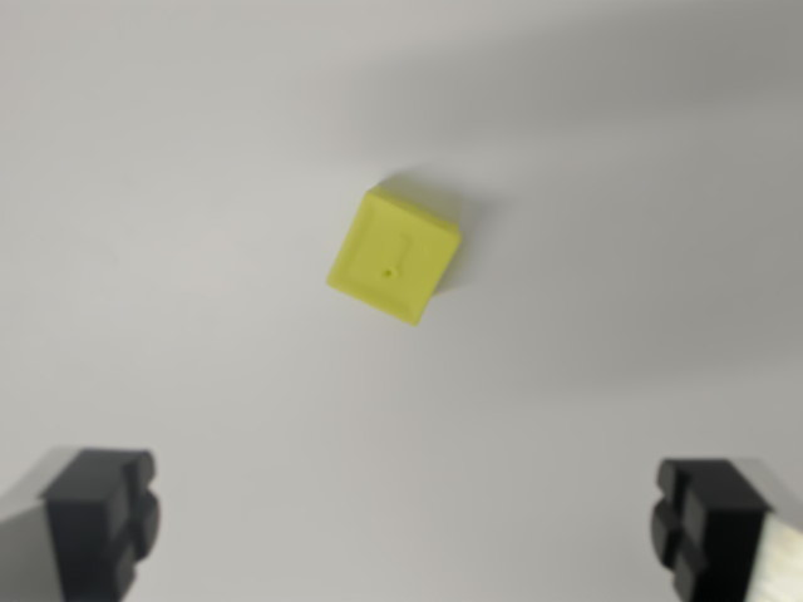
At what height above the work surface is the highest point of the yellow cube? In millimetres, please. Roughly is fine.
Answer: about 53 mm
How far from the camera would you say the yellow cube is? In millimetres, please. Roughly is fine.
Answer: about 326 mm
